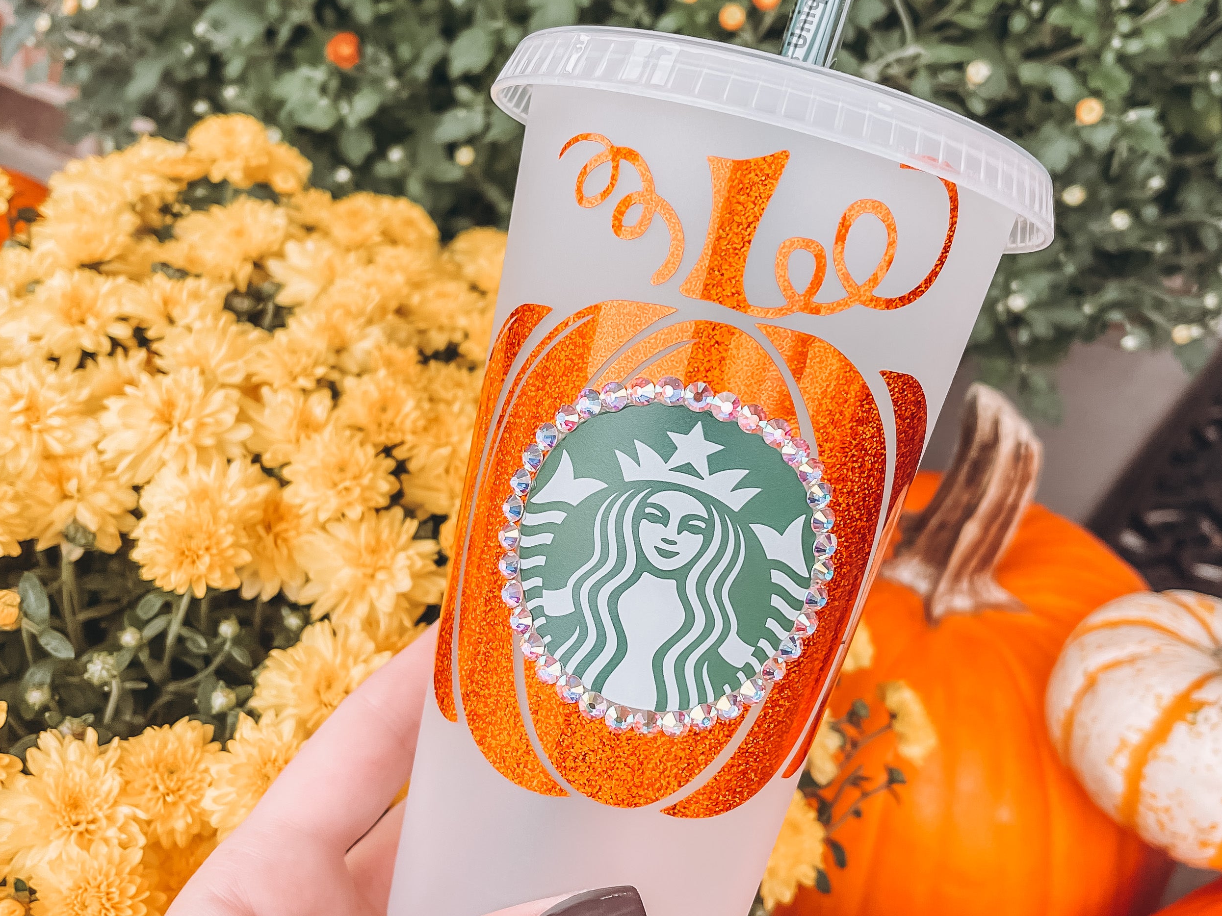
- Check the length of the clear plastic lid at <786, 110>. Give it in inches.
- That's around 3.7 inches.
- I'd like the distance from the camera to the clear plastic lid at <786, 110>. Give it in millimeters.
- The camera is 289 millimeters from the clear plastic lid at <786, 110>.
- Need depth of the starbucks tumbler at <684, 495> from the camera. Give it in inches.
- Somewhere near 11.9 inches.
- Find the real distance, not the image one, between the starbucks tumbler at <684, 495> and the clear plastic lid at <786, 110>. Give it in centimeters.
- Looks like 6.9 centimeters.
